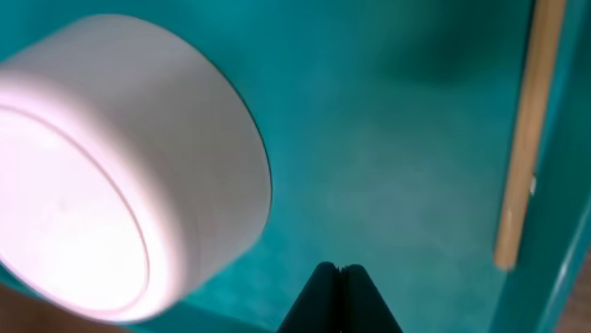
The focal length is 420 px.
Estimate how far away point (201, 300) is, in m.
0.208
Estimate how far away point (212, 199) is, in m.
0.137
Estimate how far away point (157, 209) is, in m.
0.122
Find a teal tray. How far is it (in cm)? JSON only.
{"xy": [358, 19], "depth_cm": 12.8}
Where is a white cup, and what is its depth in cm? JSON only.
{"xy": [105, 155], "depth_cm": 11.7}
